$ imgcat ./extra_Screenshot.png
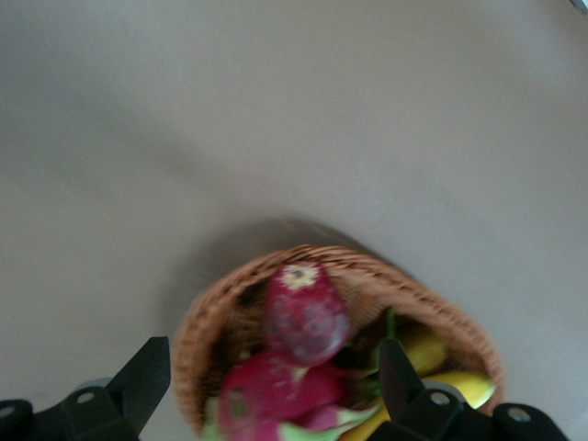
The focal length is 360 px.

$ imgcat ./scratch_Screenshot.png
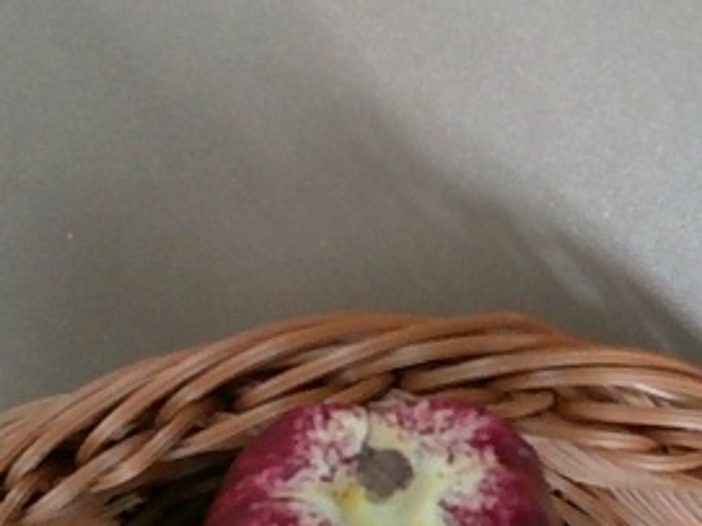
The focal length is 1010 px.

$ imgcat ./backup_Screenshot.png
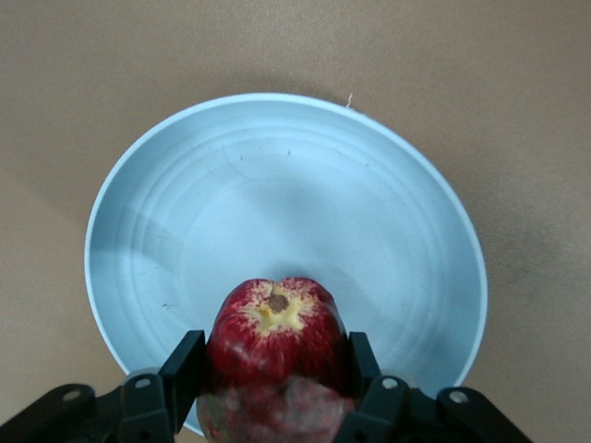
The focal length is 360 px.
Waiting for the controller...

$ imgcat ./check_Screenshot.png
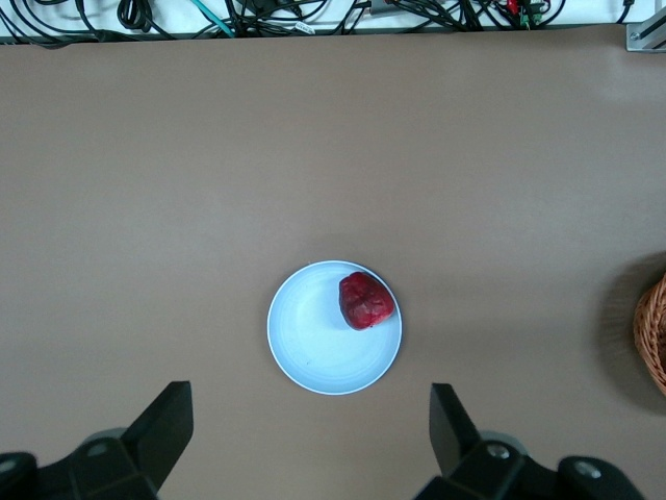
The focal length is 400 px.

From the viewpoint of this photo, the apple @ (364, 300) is 544 millimetres away.
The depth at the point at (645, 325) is 546 millimetres.
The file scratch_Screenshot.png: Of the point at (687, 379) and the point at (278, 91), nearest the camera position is the point at (687, 379).
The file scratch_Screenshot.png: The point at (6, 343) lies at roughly 223 millimetres from the camera.
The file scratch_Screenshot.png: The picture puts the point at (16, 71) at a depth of 209 millimetres.
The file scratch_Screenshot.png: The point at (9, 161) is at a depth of 215 millimetres.
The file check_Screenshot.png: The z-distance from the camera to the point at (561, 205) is 616 millimetres.
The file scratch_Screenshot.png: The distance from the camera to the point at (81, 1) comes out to 206 millimetres.
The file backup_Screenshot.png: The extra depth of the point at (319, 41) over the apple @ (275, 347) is 29 millimetres.
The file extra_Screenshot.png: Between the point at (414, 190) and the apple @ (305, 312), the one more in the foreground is the apple @ (305, 312).
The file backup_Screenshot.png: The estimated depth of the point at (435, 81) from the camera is 162 millimetres.
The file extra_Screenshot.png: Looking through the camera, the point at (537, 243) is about 393 millimetres away.
